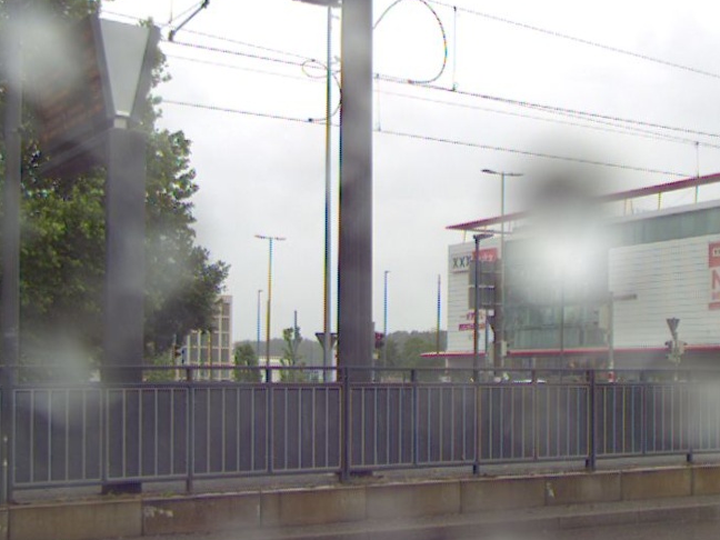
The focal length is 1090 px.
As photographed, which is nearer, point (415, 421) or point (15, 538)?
point (15, 538)

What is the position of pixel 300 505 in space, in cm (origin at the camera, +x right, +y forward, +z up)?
(-48, 876, -183)

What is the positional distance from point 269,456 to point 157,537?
52.1 inches

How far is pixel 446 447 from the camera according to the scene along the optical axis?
32.1 feet

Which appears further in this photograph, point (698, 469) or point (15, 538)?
point (698, 469)

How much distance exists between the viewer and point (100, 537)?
767 centimetres

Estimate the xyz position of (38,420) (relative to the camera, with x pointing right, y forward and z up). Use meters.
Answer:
(-2.33, 7.80, -1.04)

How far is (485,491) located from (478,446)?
405mm

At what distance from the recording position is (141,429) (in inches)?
325

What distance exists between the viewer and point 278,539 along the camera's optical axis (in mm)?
8101

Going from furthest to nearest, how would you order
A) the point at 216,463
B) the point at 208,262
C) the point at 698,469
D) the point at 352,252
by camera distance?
the point at 208,262
the point at 698,469
the point at 352,252
the point at 216,463

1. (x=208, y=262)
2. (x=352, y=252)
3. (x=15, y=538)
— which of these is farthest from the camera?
(x=208, y=262)

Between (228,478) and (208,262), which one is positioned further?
(208,262)

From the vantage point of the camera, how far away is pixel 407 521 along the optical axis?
8741 millimetres

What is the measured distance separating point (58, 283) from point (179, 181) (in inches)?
317

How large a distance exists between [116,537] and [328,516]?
191 centimetres

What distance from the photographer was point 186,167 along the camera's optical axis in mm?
41087

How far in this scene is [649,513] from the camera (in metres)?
10.2

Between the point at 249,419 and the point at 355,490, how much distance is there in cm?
108

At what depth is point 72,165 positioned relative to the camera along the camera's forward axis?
963 centimetres

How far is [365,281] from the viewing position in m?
9.80

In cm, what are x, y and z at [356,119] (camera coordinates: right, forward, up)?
(-4, 990, 129)

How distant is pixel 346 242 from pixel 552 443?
9.13 feet
